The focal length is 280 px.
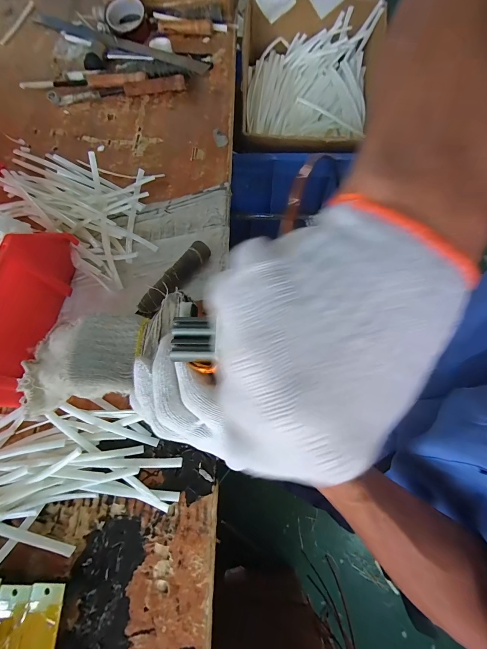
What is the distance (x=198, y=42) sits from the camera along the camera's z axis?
664 millimetres

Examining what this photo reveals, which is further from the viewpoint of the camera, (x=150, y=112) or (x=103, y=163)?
(x=150, y=112)

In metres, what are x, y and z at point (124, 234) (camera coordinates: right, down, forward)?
(-0.178, -0.135, 0.412)

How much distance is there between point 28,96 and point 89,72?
146 mm

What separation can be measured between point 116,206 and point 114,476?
0.38m

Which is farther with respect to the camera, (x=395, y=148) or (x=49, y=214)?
(x=49, y=214)

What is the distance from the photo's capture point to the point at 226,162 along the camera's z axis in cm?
49.3

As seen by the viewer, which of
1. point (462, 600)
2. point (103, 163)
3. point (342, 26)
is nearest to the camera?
point (462, 600)

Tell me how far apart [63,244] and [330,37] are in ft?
2.87

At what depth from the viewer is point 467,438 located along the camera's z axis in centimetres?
21.4

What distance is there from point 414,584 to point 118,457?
1.015 ft

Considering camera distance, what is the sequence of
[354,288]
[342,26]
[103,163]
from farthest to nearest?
[342,26] > [103,163] > [354,288]

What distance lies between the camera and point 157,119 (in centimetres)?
55.3

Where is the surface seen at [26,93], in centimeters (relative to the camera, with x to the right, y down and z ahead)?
(-47.8, -50.9, 60.5)

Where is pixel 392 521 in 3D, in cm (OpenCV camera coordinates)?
(12.6, 16.8, 23.4)

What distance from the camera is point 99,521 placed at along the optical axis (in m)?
0.30

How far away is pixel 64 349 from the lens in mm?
264

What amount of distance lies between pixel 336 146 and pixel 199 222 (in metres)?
0.43

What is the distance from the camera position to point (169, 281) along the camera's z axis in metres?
0.38

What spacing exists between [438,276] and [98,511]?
386 mm

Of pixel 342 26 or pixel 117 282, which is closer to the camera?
pixel 117 282

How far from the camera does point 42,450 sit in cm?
31.6

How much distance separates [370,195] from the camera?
108mm
